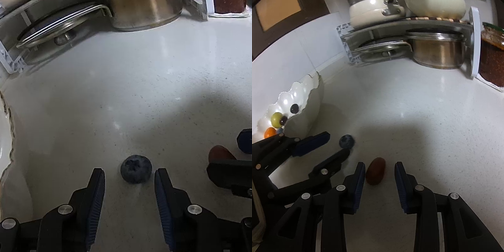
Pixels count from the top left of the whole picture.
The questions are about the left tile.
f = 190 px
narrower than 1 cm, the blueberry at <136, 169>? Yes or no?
no

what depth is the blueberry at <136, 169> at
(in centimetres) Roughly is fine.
13 cm

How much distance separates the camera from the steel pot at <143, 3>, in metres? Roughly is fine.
0.27 m

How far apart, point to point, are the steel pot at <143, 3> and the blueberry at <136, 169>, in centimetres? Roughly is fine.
27 cm

